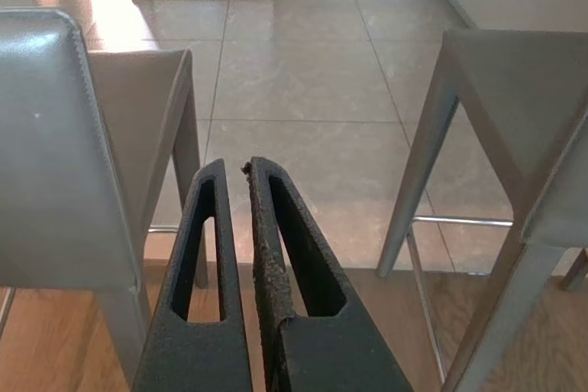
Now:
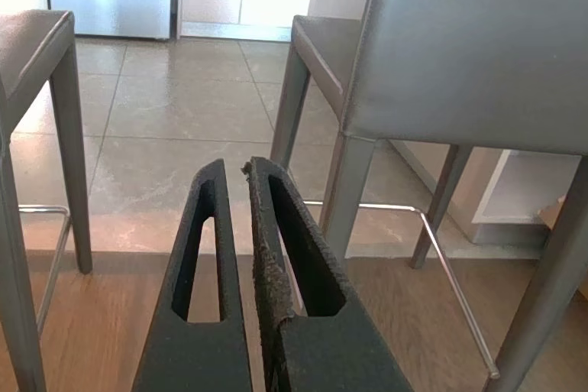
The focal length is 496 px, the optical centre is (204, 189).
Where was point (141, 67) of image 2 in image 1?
[245, 28]
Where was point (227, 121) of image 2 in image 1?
[342, 95]
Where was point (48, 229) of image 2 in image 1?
[162, 233]
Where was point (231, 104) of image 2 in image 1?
[344, 72]
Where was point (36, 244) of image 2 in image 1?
[151, 250]
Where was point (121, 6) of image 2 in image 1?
out of view
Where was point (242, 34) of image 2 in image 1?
out of view
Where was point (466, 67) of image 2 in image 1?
out of view
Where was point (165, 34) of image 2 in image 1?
out of view
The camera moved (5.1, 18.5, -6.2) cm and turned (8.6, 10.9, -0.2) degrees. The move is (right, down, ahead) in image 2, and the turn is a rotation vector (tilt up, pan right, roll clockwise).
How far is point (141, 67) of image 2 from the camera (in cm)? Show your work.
In image 1: (245, 28)
Lens distortion: small
Without the rotation = (245, 28) rotated by (-8.6, -10.9, 0.2) degrees = (151, 107)
Disparity in y = 107 − 67 = 40 px
Pixels from centre = 107 − 189 = -82 px
Depth = (focal length × move down − pixels from centre × move ahead) ÷ disparity = (496 × 18.5 − (-82) × (-6.2)) ÷ 40 = (9176 − 508.4) ÷ 40 = 8667.6 ÷ 40 = 216.7 cm
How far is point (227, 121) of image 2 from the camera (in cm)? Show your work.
In image 1: (342, 95)
Lens distortion: small
Without the rotation = (342, 95) rotated by (-8.6, -10.9, 0.2) degrees = (243, 173)
Disparity in y = 173 − 121 = 52 px
Pixels from centre = 173 − 189 = -16 px
Depth = (focal length × move down − pixels from centre × move ahead) ÷ disparity = (496 × 18.5 − (-16) × (-6.2)) ÷ 52 = (9176 − 99.2) ÷ 52 = 9076.8 ÷ 52 = 174.6 cm
